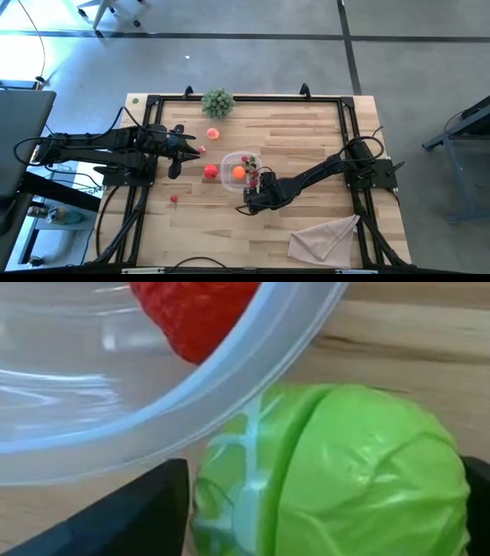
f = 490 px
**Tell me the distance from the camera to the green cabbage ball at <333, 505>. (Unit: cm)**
8.1 cm

